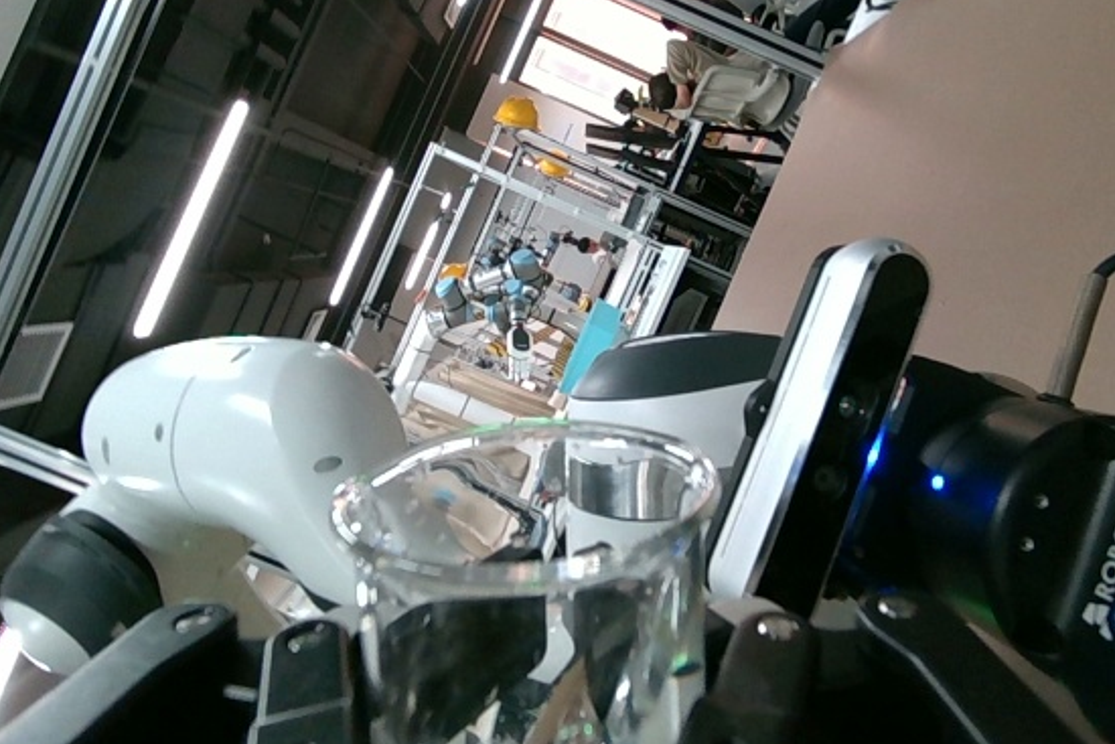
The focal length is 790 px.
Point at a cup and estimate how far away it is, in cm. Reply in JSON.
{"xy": [560, 603], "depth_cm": 9.5}
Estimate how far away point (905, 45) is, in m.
0.945
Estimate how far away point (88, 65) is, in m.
1.302
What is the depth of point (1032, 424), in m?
0.174
